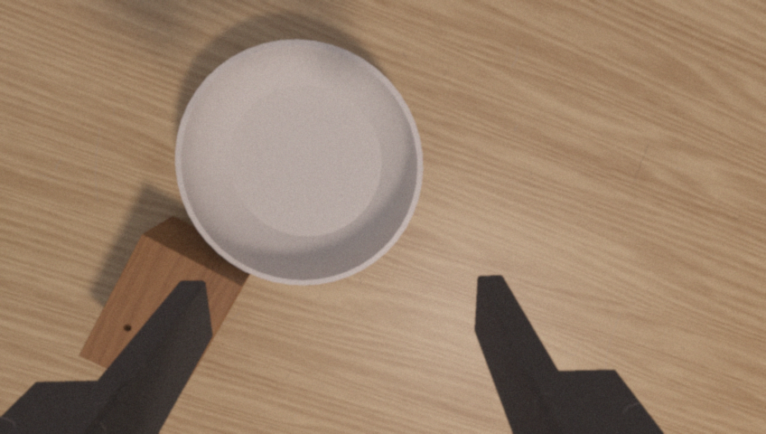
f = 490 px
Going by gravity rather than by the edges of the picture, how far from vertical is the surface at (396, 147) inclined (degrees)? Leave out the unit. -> 48
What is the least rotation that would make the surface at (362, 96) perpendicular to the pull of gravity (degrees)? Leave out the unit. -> 38
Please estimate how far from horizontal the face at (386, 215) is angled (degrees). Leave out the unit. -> 48
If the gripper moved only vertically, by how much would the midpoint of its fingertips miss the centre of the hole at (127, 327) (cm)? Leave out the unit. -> 15.5
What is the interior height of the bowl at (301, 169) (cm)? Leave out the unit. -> 3.3
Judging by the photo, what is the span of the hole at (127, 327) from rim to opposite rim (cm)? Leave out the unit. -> 0.5
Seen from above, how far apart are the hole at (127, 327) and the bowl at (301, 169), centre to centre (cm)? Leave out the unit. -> 14.6
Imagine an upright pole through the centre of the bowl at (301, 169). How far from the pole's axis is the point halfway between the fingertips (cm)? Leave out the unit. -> 3.9
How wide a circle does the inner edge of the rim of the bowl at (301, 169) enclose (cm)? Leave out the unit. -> 14.5
